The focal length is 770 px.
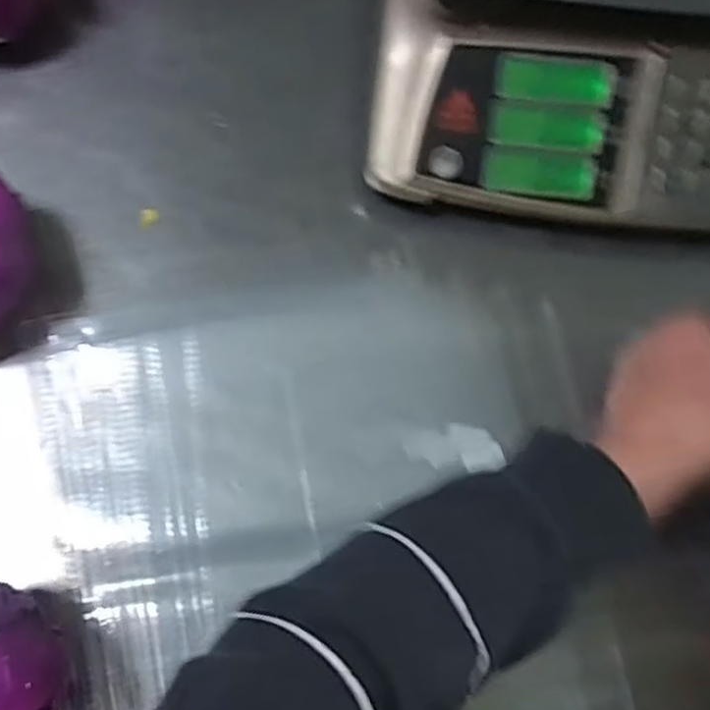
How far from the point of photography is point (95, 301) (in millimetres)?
505

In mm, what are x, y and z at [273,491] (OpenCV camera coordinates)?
(-54, 85, 483)

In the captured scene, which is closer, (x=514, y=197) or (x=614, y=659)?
(x=614, y=659)

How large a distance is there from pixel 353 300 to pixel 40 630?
0.934ft

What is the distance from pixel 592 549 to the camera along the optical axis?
0.328 meters

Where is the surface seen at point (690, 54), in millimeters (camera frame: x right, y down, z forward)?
(214, -197, 544)

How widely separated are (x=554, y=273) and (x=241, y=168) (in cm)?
23.3

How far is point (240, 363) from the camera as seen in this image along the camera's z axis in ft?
1.658

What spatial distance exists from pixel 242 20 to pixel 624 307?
0.346m

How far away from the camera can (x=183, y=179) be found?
54.9 cm

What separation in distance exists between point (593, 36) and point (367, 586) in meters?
0.413

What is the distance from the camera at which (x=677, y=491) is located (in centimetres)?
35.4

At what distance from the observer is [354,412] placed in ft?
1.670

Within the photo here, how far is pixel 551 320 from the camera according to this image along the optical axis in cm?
54.8

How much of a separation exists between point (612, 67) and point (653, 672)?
38.6cm

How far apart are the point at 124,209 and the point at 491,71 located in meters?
0.266

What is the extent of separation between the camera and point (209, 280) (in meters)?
0.524

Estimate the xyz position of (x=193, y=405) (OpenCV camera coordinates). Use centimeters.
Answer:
(-10.6, 3.2, 49.1)

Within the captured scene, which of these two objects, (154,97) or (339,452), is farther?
(154,97)

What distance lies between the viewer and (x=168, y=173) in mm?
548
